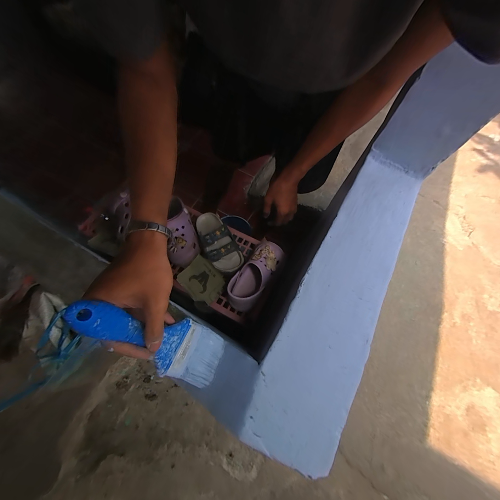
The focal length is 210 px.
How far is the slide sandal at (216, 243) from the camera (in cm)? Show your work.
Edge pixels: (199, 215), (234, 272)
Physical size ≈ 17.3 cm
Apparent size = √((234 - 199)² + (272 - 215)²) = 67 px
Depth = focal length · physical size / apparent size = 210 · 17.3 / 67 = 54.2 cm
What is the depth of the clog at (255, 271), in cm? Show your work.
Edge pixels: (275, 243), (232, 307)
Physical size ≈ 18.7 cm
Apparent size = √((275 - 232)² + (307 - 243)²) = 77 px
Depth = focal length · physical size / apparent size = 210 · 18.7 / 77 = 51.0 cm
